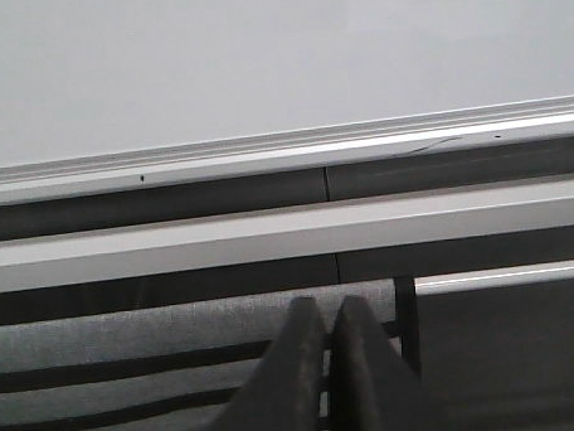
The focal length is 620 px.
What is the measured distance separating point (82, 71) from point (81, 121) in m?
0.023

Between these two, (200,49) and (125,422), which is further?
(125,422)

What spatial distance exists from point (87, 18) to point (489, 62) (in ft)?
0.527

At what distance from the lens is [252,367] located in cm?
33.8

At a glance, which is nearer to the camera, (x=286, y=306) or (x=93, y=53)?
(x=93, y=53)

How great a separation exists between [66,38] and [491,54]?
0.170 m

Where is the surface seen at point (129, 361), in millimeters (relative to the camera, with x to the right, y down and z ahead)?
(-82, 75, 339)

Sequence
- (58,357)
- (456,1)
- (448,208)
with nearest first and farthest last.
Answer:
1. (456,1)
2. (448,208)
3. (58,357)

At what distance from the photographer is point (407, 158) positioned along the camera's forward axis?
0.902 ft

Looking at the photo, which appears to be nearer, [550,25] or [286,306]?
[550,25]

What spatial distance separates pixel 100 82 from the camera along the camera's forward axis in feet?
0.842

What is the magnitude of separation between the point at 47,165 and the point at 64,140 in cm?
1.6

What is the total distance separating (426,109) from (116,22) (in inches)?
5.13

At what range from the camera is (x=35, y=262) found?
0.302m

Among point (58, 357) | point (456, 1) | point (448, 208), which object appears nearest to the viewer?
point (456, 1)

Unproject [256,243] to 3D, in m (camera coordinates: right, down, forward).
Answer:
(-0.015, 0.013, 0.299)

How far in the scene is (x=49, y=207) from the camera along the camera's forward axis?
0.964 ft

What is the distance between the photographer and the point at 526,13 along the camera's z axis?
235 mm

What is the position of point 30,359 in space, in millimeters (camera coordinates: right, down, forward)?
(-132, 74, 342)

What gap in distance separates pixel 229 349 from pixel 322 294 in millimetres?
59

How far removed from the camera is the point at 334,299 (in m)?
0.317

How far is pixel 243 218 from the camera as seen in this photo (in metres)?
0.300

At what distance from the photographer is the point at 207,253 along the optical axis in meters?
0.302
